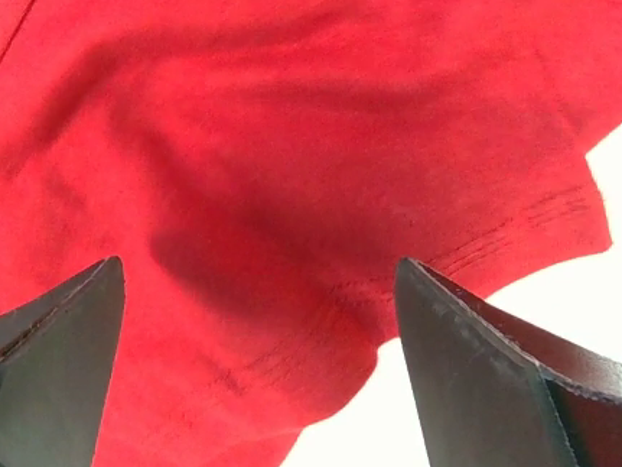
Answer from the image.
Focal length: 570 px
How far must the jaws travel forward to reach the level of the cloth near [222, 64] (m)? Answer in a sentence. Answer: Counting only the direction the gripper points, the cloth near [222, 64] is ahead of the jaw tips by 0.048 metres.
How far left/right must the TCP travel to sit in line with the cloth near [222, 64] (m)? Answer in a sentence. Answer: The side-to-side move that centers the gripper on the cloth near [222, 64] is 0.010 metres left.
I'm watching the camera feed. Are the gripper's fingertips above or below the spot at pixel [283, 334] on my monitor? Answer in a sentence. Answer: The gripper's fingertips appear above the spot at pixel [283, 334] in the shot.
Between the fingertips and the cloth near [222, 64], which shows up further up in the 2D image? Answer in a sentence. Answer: In the 2D image, the cloth near [222, 64] appears further up.
